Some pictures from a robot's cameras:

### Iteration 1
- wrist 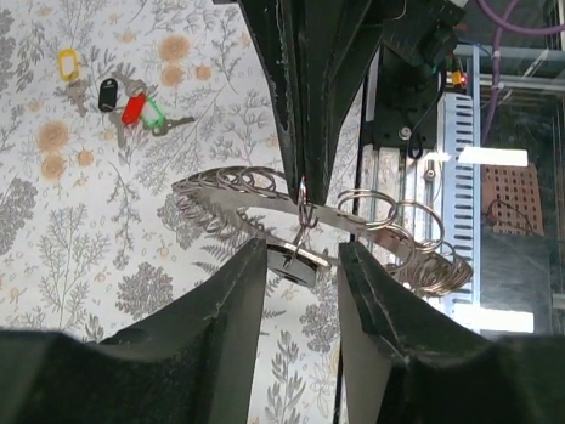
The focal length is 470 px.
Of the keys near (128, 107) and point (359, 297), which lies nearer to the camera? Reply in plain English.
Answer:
Point (359, 297), it seems.
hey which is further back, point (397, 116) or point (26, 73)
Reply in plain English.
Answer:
Point (26, 73) lies farther out.
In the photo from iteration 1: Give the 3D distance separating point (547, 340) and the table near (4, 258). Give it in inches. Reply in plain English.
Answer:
Around 23.8 inches.

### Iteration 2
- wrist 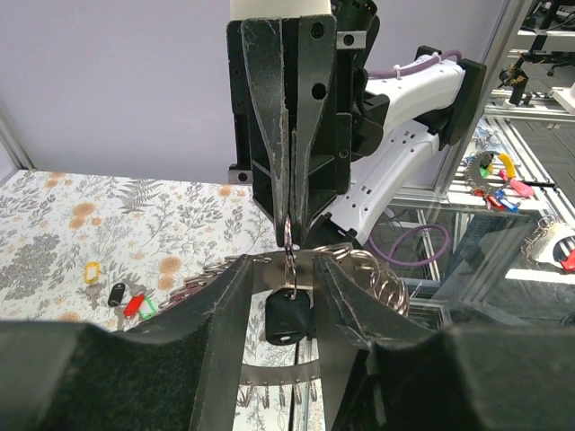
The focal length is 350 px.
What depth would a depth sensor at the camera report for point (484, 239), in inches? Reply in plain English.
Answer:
28.1 inches.
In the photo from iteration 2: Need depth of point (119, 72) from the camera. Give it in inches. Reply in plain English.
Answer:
Close to 27.8 inches.

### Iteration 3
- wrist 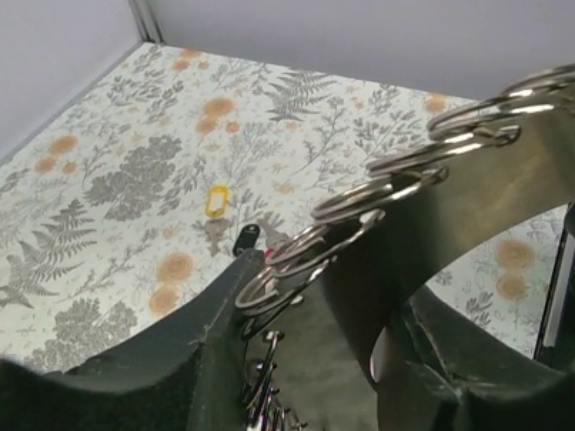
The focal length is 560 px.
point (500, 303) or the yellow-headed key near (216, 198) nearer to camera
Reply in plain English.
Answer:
It's point (500, 303).
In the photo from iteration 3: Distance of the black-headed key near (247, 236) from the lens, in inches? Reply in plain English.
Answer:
I'd estimate 24.3 inches.
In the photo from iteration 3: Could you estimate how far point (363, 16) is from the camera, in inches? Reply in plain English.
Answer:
I'd estimate 30.5 inches.

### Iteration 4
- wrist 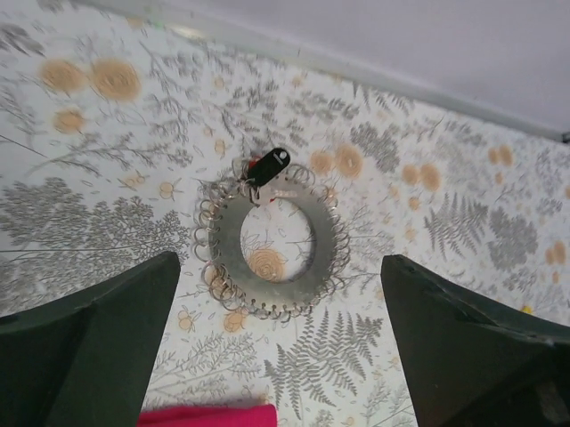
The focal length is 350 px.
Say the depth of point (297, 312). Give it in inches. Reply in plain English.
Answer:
It's about 14.0 inches away.
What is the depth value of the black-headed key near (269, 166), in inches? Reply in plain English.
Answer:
I'd say 13.3 inches.
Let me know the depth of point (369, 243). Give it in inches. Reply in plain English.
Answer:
It's about 16.4 inches away.
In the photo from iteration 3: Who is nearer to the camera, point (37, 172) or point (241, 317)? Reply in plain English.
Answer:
It looks like point (241, 317) is nearer.
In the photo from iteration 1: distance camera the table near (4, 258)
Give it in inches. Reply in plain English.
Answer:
Depth: 21.3 inches.
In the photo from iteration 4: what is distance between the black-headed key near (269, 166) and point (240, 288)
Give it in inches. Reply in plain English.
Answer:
Roughly 4.7 inches.
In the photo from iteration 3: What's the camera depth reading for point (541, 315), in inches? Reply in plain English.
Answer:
19.7 inches.
